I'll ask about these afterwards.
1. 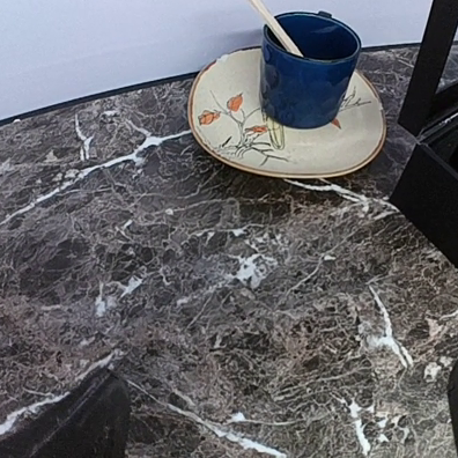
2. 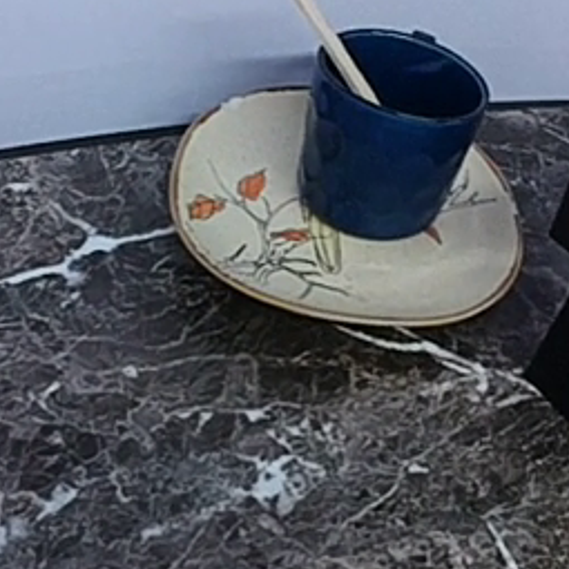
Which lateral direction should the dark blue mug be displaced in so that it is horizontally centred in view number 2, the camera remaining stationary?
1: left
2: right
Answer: 1
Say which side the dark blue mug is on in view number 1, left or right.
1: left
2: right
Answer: 2
